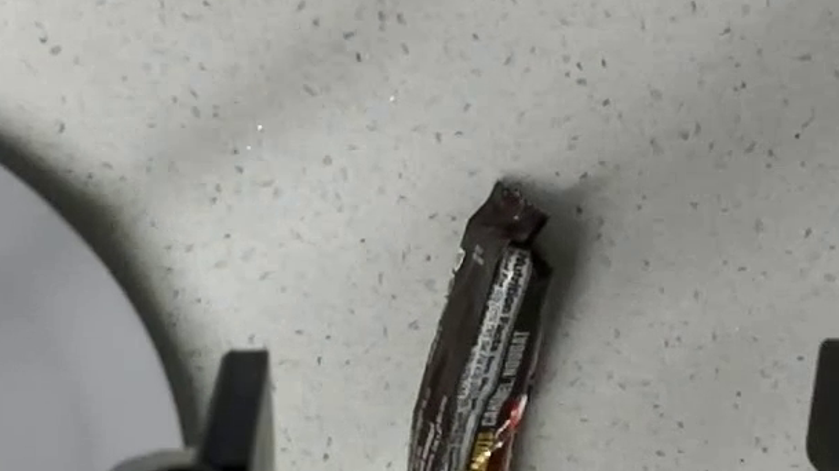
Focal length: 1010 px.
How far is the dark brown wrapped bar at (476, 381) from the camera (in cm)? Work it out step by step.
True size: about 3.4 cm
Edges: (426, 368), (529, 395)
Apparent size = sqrt((529 - 426)^2 + (395 - 368)^2) = 106 px
Depth = focal length * true size / apparent size = 1010 * 3.4 / 106 = 32.4 cm
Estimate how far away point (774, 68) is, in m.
0.31
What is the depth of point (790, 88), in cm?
30.8
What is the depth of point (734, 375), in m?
0.34
